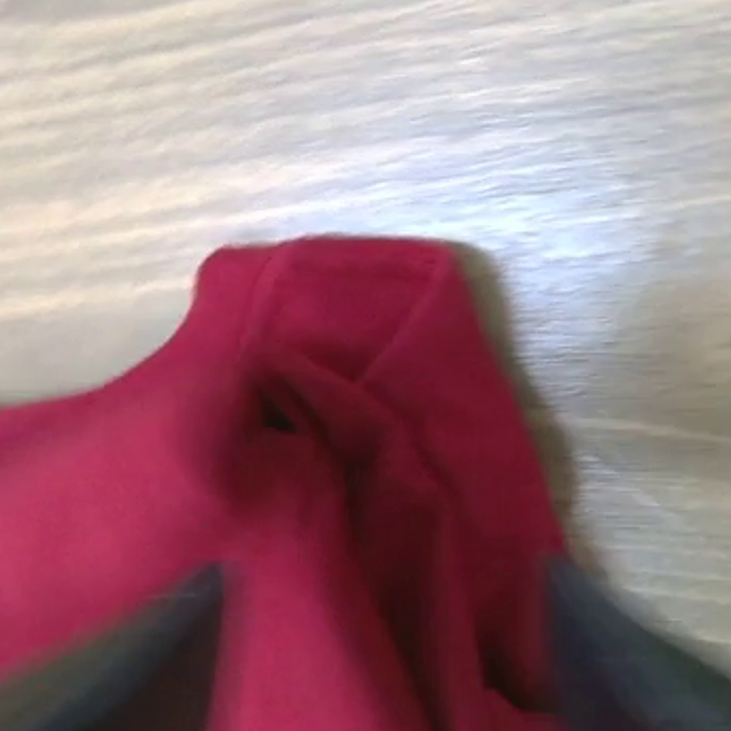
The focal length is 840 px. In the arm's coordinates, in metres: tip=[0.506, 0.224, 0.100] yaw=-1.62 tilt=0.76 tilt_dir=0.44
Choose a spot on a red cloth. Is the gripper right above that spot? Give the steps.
Red cloth: pixel (321, 438)
Where the gripper would land: (481, 507)
Gap right in the image ≈ -0.038 m
Gap up in the image ≈ 0.015 m
Image right, in the arm's axes = (cos(yaw), sin(yaw)) = (cos(-1.62), sin(-1.62)) = (-0.049, -0.999)
Image up, in the arm's axes = (-sin(yaw), cos(yaw)) = (0.999, -0.049)
Move = gap right * image right + gap up * image up = -0.038 * (-0.049, -0.999) + 0.015 * (0.999, -0.049) = (0.017, 0.037) m
Target = tip + move = (0.506, 0.224) + (0.017, 0.037) = (0.523, 0.261) m
Distance to move = sqrt(0.017^2 + 0.037^2) = 0.041 m
Lined up (within 0.02 m)? 0.041 >= 0.02, so no
